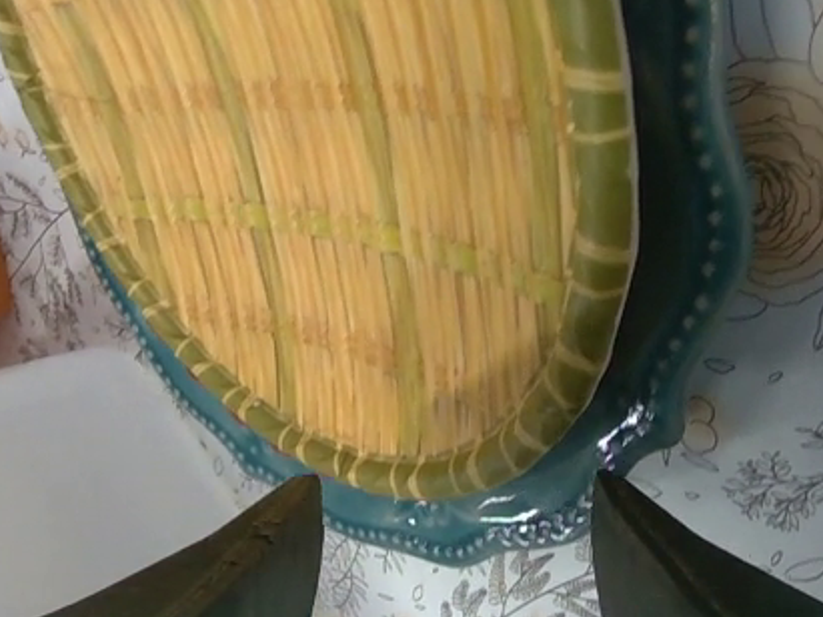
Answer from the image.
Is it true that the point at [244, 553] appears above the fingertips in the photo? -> No.
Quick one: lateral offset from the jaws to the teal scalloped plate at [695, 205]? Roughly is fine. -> The TCP must translate sideways to align with the teal scalloped plate at [695, 205], by 4cm to the right.
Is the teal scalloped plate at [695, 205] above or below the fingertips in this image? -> In the image, the teal scalloped plate at [695, 205] is above the fingertips.
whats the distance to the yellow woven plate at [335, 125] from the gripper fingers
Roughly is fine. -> Straight-line range from the fingertips to the yellow woven plate at [335, 125]: 7cm.
